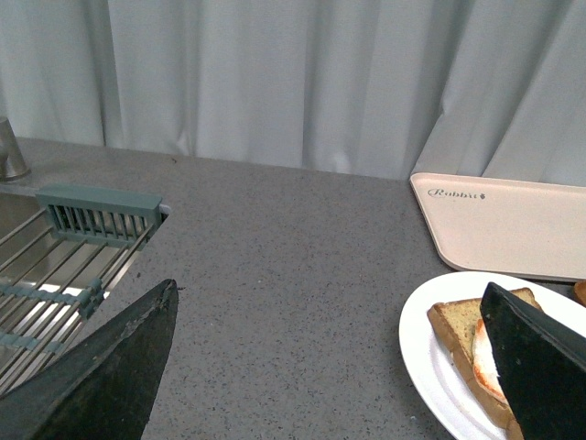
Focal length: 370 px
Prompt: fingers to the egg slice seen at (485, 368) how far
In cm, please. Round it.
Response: That's about 28cm.

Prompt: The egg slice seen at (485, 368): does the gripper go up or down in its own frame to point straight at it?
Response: It's down.

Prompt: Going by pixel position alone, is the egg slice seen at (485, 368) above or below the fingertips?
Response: In the camera image, the egg slice seen at (485, 368) is below the fingertips.

